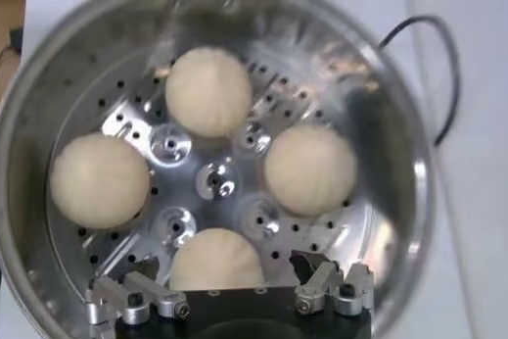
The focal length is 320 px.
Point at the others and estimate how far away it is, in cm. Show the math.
Pixel: (207, 90)
Endpoints: (208, 47), (208, 136)
Size in pixels = 136 - 47 = 89 px
True size ≈ 7.3 cm
Depth = focal length × true size / size in pixels = 320 × 7.3 / 89 = 26.2 cm
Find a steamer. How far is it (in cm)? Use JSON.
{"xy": [25, 113], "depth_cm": 22.9}
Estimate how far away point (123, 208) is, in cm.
24.4
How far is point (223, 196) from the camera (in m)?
0.280
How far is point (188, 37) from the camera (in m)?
0.300
